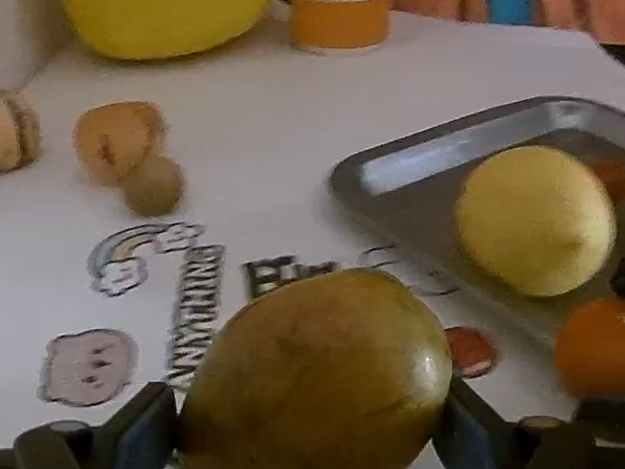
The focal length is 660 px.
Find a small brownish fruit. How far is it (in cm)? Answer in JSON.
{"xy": [320, 389], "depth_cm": 12.9}
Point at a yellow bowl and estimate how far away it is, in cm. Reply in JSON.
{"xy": [136, 7], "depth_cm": 43.3}
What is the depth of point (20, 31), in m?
0.454
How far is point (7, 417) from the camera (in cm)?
19.3
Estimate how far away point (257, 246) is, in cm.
27.8
